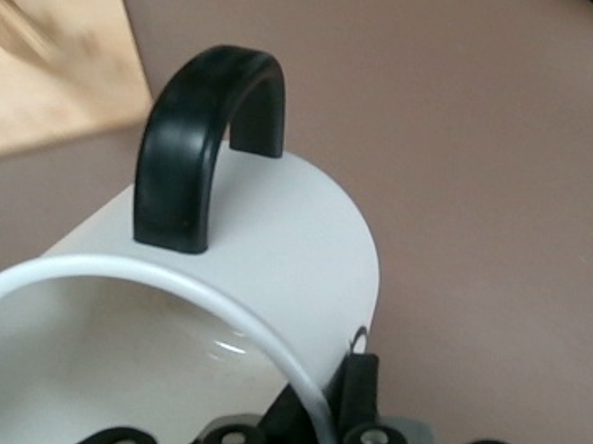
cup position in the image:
270,248
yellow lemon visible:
No
